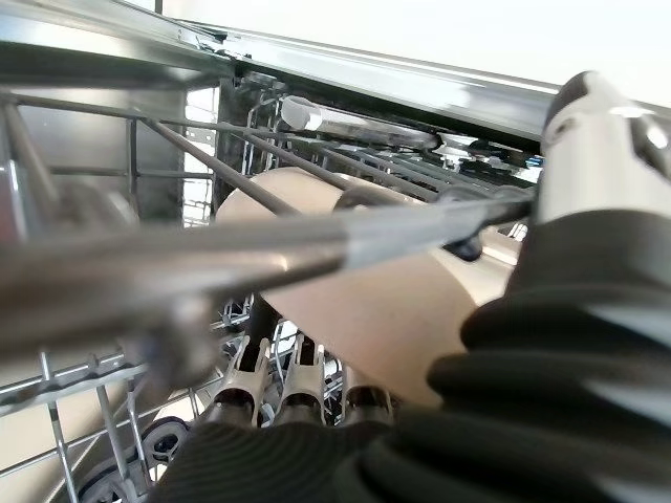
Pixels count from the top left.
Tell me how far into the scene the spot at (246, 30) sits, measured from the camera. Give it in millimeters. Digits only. 280
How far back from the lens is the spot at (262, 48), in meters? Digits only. 0.275
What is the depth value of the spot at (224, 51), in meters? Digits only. 0.308
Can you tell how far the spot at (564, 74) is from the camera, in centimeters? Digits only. 14.1
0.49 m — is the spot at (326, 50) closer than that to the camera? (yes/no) yes
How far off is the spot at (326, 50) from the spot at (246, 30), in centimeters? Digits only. 10.0
